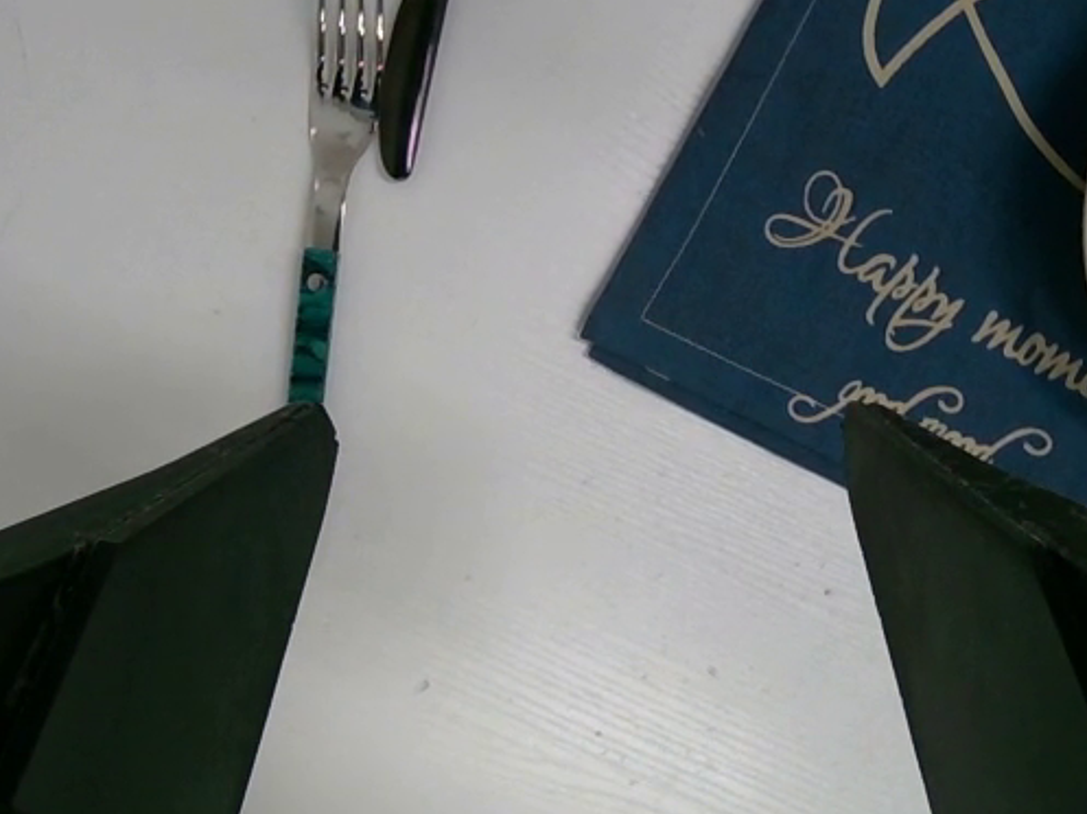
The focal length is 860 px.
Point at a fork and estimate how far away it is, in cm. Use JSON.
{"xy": [346, 42], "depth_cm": 30.9}
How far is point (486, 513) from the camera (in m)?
0.326
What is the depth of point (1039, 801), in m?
0.083
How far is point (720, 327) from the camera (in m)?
0.334
